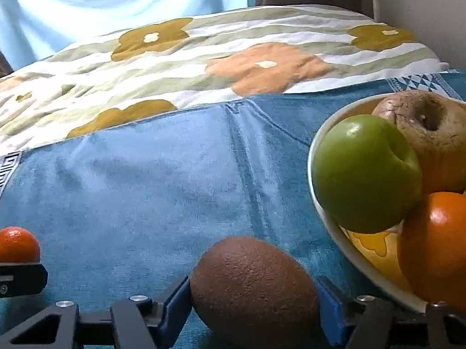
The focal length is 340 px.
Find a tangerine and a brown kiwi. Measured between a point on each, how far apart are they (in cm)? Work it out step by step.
Tangerine: at (453, 252), depth: about 12.1 cm
Brown kiwi: at (253, 295), depth: about 12.1 cm
Offset across the image: about 8.3 cm
Depth offset = 12.1 - 12.1 = 0.0 cm
Straight-line distance = sqrt(offset across the image^2 + depth offset^2) = sqrt(8.3^2 + 0.0^2) = 8.3 cm
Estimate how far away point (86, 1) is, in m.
1.180
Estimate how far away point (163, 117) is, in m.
0.309
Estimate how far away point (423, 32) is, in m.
0.990
